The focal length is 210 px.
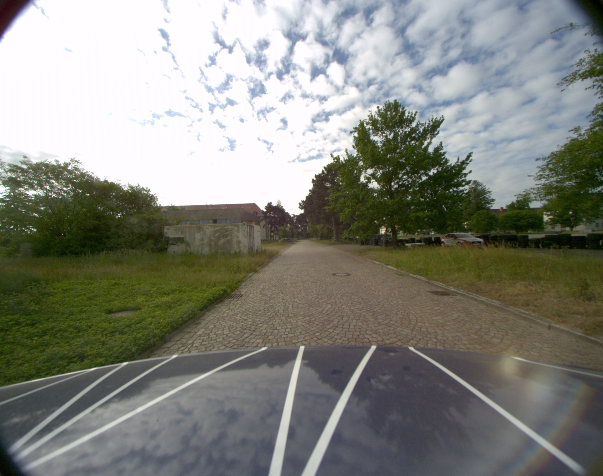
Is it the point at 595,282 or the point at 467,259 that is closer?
the point at 595,282

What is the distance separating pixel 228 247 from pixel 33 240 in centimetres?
1347

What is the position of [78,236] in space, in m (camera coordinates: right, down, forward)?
(-14.05, -0.27, 13.26)

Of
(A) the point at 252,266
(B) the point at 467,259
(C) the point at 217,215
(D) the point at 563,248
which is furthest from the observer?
(C) the point at 217,215

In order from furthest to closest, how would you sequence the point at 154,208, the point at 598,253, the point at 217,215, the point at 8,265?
the point at 217,215 → the point at 154,208 → the point at 598,253 → the point at 8,265

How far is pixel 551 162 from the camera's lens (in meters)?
7.15

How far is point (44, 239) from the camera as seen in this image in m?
16.2

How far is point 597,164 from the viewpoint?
641 centimetres

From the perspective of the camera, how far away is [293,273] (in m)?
9.57

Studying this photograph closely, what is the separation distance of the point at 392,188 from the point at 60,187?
2331cm

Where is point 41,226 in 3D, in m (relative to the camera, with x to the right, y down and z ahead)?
(-17.57, -0.90, 14.27)

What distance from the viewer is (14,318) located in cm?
385

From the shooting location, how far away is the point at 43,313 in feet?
13.6

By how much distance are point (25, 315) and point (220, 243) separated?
36.1ft

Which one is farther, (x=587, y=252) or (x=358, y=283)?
(x=587, y=252)

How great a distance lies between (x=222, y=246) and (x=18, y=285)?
32.0ft

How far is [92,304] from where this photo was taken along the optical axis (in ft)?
17.1

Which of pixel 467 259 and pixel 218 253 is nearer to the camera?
pixel 467 259

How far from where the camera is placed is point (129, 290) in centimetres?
641

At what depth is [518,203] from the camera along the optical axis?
8.09m

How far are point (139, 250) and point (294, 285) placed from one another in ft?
39.9

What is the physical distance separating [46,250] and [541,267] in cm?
2717

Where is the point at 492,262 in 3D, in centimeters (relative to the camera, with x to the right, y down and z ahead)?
(635, 74, 707)
